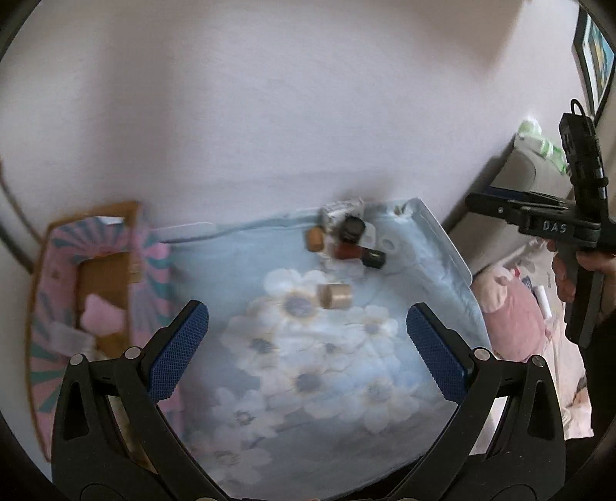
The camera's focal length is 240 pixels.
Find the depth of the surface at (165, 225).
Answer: 26.0 cm
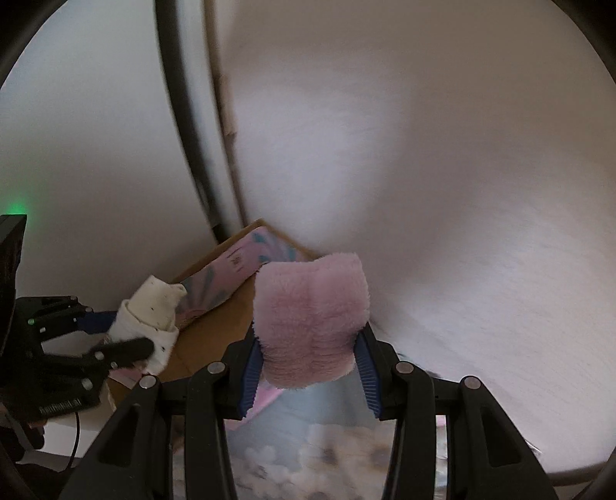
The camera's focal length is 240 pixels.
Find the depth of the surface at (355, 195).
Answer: 19.9 cm
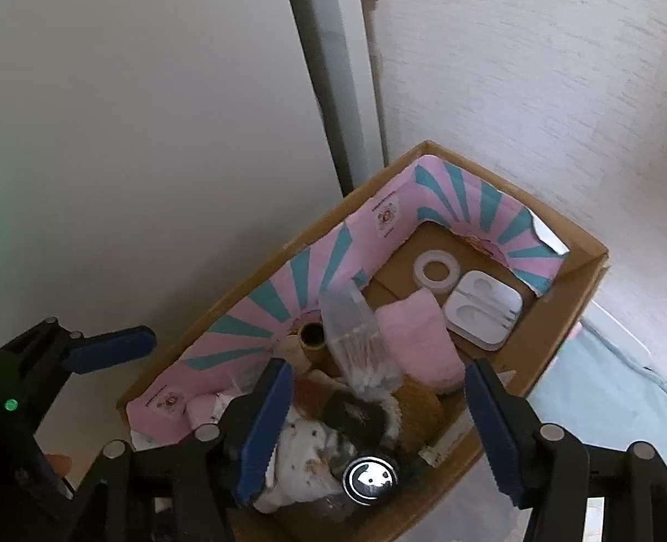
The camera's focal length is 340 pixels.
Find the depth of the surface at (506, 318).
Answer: 28.2 cm
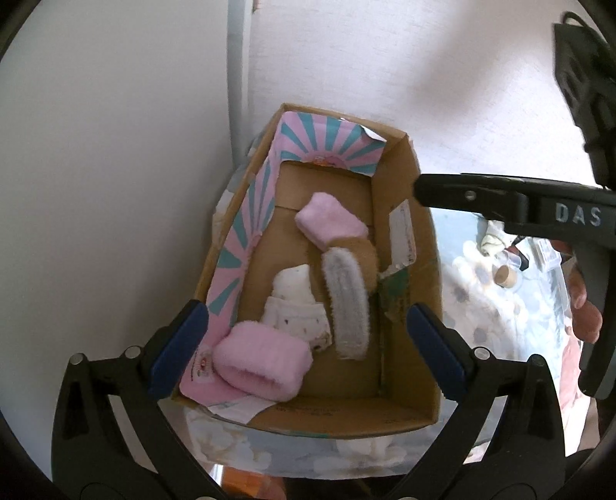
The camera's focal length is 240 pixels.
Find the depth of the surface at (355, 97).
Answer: 24.4 cm
